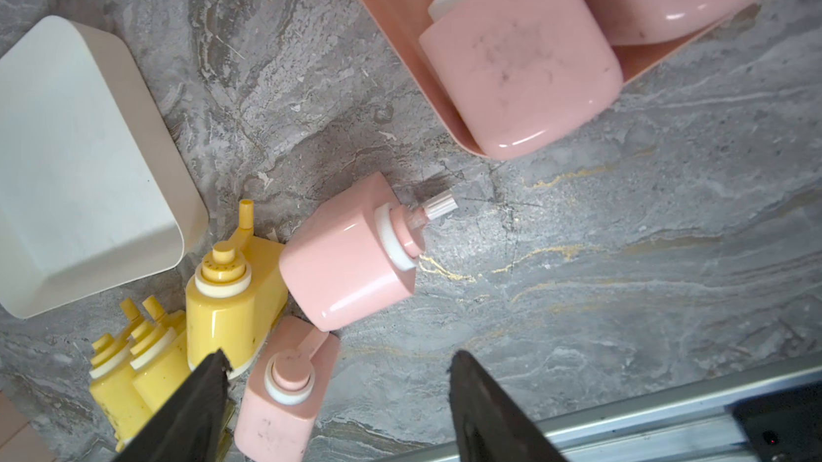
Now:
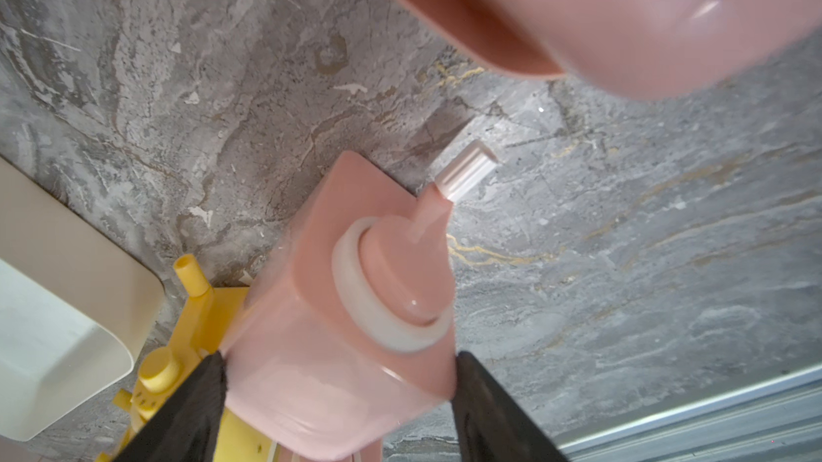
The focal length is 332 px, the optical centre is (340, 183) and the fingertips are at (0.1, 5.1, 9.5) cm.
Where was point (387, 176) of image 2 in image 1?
[392, 192]
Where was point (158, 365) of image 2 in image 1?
[228, 247]
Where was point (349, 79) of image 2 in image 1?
[388, 130]
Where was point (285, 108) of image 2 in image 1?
[347, 133]
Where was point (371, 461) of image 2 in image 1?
[320, 384]
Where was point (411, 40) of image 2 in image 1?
[427, 122]
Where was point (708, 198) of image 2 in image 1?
[561, 266]
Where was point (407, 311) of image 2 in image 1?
[407, 247]
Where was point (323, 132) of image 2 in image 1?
[363, 154]
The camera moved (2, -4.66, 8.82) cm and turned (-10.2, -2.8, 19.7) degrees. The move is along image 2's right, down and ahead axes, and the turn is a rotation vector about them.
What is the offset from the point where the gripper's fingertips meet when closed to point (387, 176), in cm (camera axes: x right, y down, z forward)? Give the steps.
Match in image 1: (392, 192)
Lens distortion: small
Without the rotation = (392, 192) rotated by (10.2, 2.8, -19.7) degrees = (399, 112)
Shift in y = 112 - 176 = -64 px
Pixels from centre = 112 - 183 = -71 px
Depth = (focal length * move down - pixels from centre * move ahead) / shift = (332 * (-4.66) - (-71) * 8.82) / (-64) = (-1547.12 - (-626.22)) / (-64) = -920.9 / (-64) = 14.4 cm
Right of the camera = (x - centre x) * depth / focal length = (387 - 340) * 14.4 / 332 = 2.0 cm
Down from the camera = (y - centre y) * depth / focal length = (176 - 183) * 14.4 / 332 = -0.3 cm
Offset = (right, down, depth) - fingertips = (2.0, -0.3, 14.4) - (0.1, 5.1, 9.5) = (1.9, -5.4, 4.9) cm
Would the fingertips close on that exact spot? no
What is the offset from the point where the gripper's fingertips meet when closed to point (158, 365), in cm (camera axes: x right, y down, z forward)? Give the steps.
Match in image 1: (228, 247)
Lens distortion: small
Without the rotation = (228, 247) rotated by (10.2, 2.8, -19.7) degrees = (265, 218)
Shift in y = 218 - 365 = -147 px
Pixels from centre = 218 - 183 = 35 px
Depth = (focal length * move down - pixels from centre * move ahead) / shift = (332 * (-4.66) - 35 * 8.82) / (-147) = (-1547.12 - 308.7) / (-147) = -1855.82 / (-147) = 12.6 cm
Right of the camera: about -6.8 cm
Down from the camera: about 6.4 cm
Offset = (right, down, depth) - fingertips = (-6.8, 6.4, 12.6) - (0.1, 5.1, 9.5) = (-6.9, 1.3, 3.1) cm
Would the fingertips close on that exact spot? no
